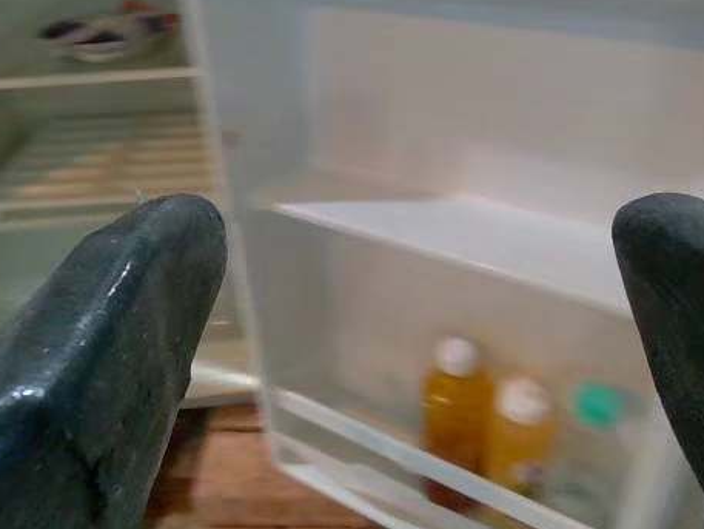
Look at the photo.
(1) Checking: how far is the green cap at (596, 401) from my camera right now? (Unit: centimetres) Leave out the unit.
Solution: 46.8
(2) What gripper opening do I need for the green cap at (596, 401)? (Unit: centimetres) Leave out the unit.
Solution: 3.6
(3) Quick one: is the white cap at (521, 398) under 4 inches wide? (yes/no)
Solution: yes
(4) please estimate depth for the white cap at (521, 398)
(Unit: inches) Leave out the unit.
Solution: 20.2
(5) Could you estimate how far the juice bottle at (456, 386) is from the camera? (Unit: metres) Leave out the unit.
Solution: 0.533
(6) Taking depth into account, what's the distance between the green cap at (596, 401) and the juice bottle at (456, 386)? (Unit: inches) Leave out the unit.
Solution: 4.6
